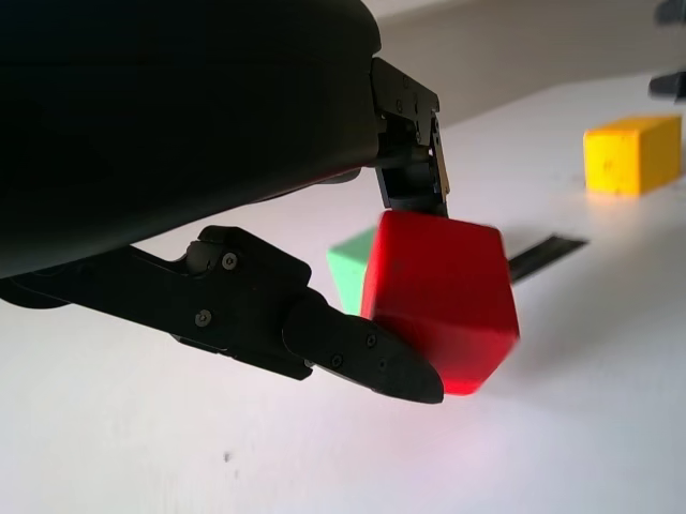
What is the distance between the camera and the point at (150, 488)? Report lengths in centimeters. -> 18.7 cm.
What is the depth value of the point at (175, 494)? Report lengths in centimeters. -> 18.2 cm.
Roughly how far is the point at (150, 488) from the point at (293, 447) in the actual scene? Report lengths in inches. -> 2.6 in.
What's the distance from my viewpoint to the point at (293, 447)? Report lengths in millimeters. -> 187 mm.
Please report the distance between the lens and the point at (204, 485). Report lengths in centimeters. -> 18.1 cm.
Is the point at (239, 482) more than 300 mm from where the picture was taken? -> No.
